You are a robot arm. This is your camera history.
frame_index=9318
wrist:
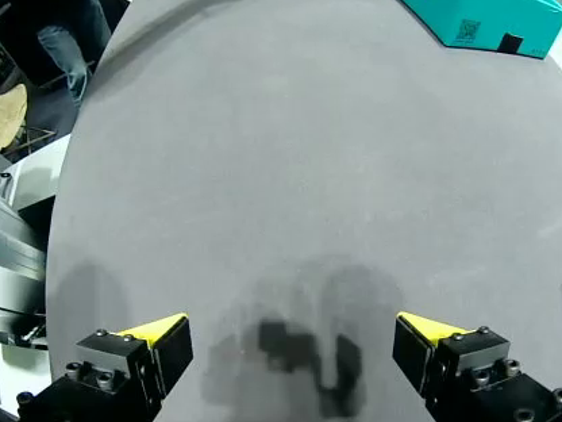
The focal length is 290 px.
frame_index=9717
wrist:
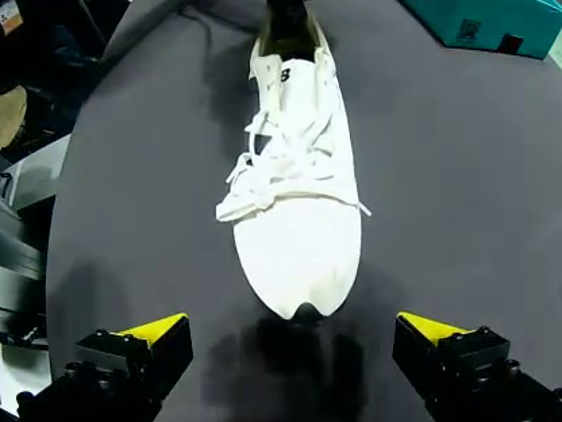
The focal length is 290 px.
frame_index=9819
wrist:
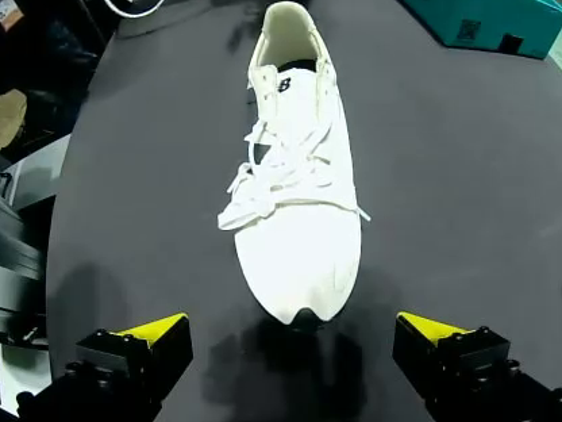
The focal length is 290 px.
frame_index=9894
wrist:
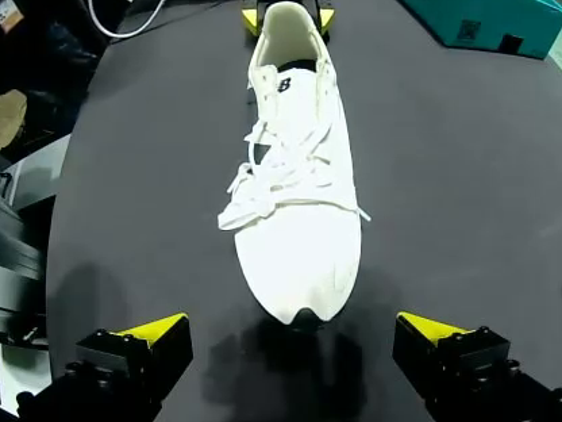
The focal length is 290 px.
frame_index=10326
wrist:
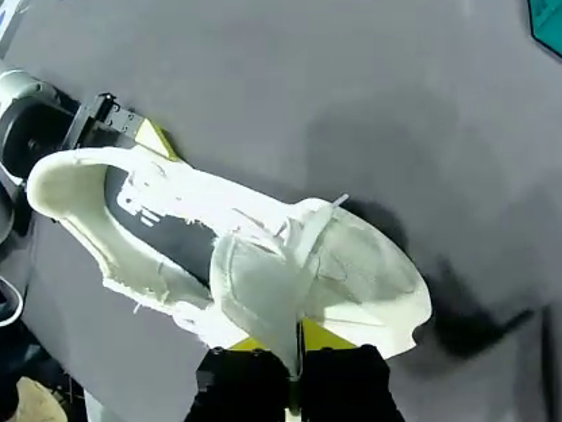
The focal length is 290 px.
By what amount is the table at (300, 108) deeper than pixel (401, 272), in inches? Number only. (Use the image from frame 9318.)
3.3
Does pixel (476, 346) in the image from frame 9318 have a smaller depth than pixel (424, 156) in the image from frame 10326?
yes
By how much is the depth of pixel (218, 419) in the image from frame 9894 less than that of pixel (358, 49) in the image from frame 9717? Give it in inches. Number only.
6.3
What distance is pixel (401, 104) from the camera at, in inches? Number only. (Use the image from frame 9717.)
12.2
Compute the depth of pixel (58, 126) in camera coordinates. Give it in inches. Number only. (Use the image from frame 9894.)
54.7
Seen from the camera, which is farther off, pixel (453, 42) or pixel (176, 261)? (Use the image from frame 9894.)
pixel (453, 42)
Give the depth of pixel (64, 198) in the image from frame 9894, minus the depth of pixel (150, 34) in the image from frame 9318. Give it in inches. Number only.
-5.4
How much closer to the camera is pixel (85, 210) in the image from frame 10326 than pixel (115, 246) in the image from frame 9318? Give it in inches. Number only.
3.3
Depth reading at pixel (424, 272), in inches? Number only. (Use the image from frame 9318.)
9.1
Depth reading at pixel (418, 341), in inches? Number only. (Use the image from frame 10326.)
7.7
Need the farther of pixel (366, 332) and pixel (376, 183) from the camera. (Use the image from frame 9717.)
pixel (376, 183)
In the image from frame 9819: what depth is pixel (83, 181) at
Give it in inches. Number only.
12.5
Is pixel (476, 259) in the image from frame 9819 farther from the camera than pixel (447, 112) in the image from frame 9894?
no
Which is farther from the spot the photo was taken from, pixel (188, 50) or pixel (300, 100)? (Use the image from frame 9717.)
pixel (188, 50)
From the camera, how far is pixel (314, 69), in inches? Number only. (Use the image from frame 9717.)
8.4
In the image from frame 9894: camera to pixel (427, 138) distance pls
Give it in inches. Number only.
11.3
